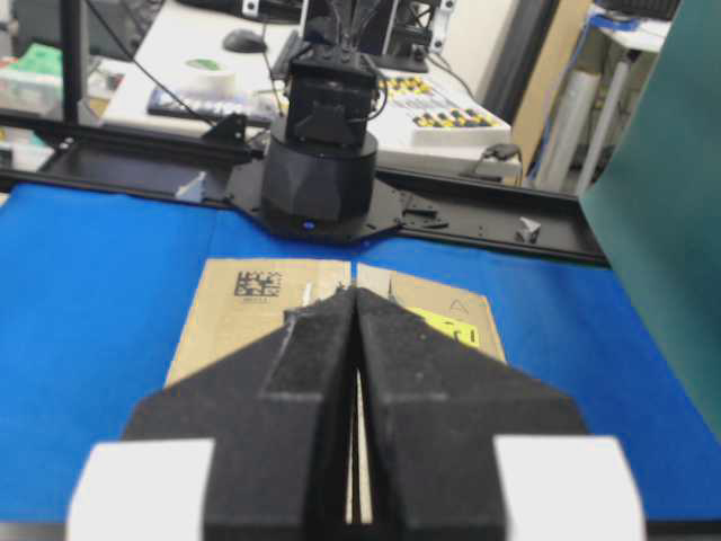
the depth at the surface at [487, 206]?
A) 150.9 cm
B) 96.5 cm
B) 96.5 cm
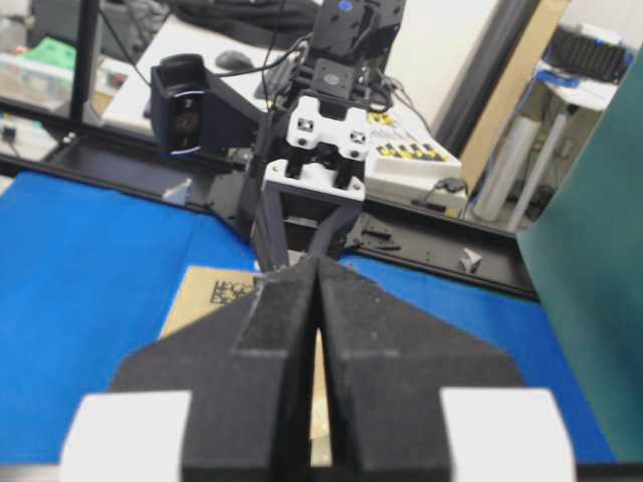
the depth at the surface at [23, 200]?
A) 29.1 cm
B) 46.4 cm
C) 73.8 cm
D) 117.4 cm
C) 73.8 cm
